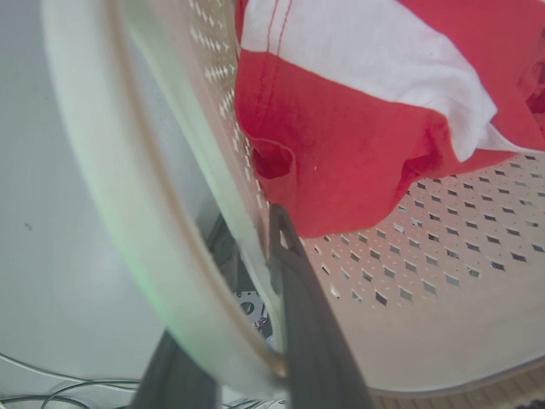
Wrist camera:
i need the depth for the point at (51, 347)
around 54cm
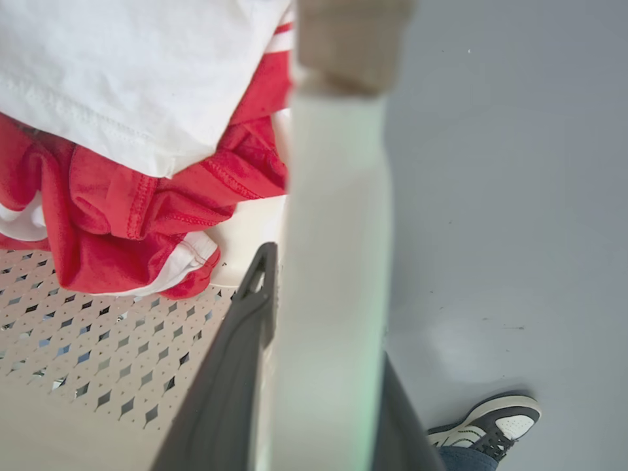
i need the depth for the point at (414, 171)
around 43cm
